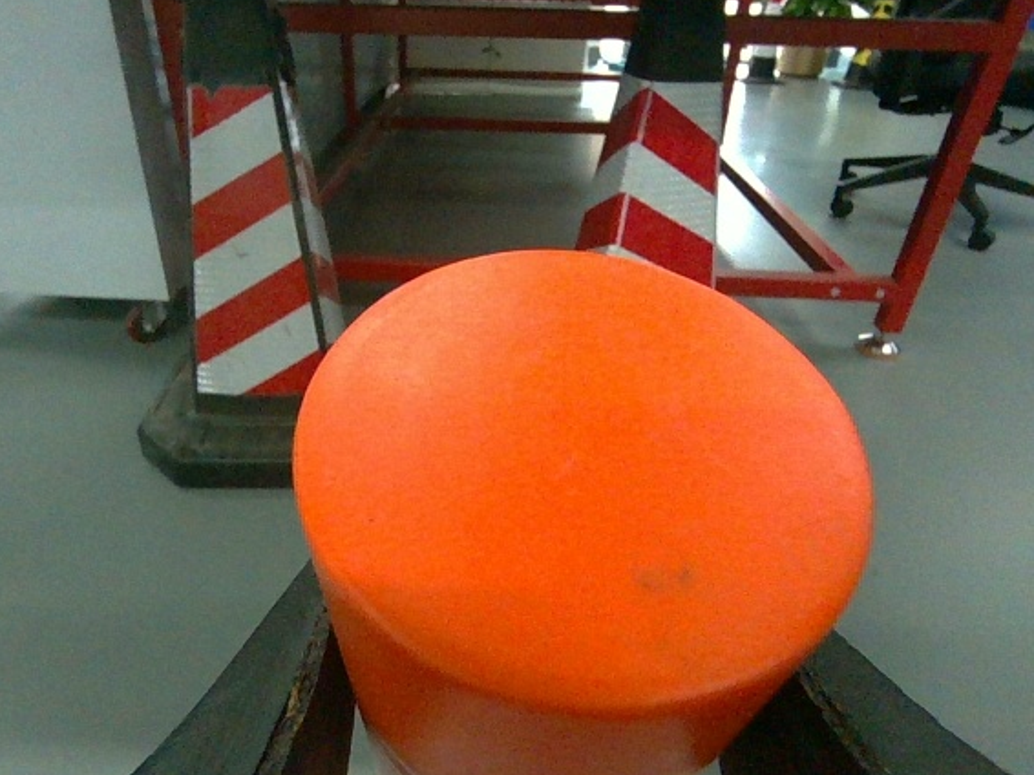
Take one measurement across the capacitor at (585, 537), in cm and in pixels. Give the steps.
Real span ≈ 4.8 cm
Edges: (305, 537), (872, 537)
Span in the image = 872 - 305 = 567 px
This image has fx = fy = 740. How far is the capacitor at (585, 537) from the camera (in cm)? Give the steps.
Distance from the camera = focal length × real span / span in the image = 740 × 4.8 / 567 = 6.3 cm
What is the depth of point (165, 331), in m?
1.395
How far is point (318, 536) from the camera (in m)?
0.061
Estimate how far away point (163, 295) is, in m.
1.317
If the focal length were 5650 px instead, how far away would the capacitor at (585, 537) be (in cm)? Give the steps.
Distance from the camera = focal length × real span / span in the image = 5650 × 4.8 / 567 = 47.8 cm
